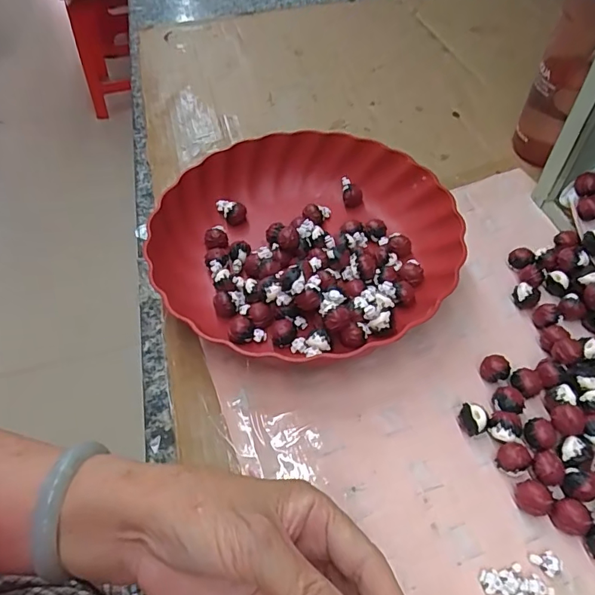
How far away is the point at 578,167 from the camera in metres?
0.41

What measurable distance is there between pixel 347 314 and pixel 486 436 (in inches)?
4.83

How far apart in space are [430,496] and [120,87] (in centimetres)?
221.1

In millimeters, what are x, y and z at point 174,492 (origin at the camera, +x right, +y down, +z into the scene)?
(-56, 89, 213)

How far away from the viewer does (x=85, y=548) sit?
0.714 ft

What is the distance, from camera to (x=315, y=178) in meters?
0.47

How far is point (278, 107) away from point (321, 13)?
1.001ft

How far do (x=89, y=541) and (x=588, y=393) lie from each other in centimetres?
31.3

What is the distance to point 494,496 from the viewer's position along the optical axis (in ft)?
0.95

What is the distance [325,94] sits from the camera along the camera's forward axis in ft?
1.95

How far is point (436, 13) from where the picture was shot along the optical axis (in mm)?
743

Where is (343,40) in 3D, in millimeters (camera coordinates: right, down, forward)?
(67, -375, 684)

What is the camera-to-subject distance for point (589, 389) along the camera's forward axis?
31.7 cm

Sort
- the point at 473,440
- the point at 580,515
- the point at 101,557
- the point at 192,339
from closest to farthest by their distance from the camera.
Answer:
the point at 101,557
the point at 580,515
the point at 473,440
the point at 192,339

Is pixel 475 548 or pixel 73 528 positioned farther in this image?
pixel 475 548

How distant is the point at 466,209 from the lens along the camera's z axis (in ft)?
1.47

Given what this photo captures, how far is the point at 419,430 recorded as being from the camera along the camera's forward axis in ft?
1.05

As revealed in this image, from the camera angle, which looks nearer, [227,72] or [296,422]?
[296,422]

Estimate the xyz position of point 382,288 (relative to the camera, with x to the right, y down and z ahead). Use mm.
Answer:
(66, -7, 362)

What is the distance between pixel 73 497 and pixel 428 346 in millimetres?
254

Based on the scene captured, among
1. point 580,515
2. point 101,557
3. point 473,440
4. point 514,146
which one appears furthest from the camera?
point 514,146

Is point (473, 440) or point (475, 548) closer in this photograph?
point (475, 548)

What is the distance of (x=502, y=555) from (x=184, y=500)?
7.43 inches
